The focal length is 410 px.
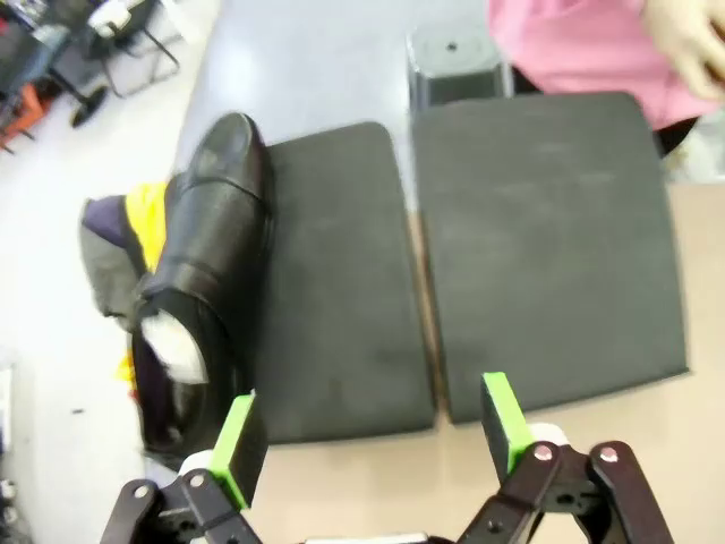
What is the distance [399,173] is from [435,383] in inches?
6.41

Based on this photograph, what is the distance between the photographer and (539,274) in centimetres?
28.9

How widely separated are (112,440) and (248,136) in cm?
165.8

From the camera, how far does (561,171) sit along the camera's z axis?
288 mm

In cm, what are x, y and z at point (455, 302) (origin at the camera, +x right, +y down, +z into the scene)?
(6.9, 1.7, 30.0)

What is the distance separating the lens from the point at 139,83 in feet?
6.837

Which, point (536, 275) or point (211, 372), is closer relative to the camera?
point (211, 372)

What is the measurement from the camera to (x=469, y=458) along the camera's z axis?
1.101 feet

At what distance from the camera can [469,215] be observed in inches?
11.85

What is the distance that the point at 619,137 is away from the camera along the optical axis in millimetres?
279

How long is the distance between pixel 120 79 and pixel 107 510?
2516mm

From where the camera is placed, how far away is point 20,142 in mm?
2404

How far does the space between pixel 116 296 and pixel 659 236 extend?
3.011 ft

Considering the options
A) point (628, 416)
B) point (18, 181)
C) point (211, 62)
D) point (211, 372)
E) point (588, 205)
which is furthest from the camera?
point (18, 181)

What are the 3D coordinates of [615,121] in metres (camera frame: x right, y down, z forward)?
(0.210, -0.130, 0.279)

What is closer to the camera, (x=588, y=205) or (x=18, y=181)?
(x=588, y=205)

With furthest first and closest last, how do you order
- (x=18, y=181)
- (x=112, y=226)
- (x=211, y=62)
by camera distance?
(x=18, y=181)
(x=211, y=62)
(x=112, y=226)

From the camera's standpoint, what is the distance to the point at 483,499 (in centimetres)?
32.1

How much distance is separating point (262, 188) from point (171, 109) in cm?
207.7

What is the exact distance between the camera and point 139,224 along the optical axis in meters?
0.682

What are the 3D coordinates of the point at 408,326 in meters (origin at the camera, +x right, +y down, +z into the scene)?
(0.033, 0.036, 0.303)

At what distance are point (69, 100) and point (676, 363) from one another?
3.551 m
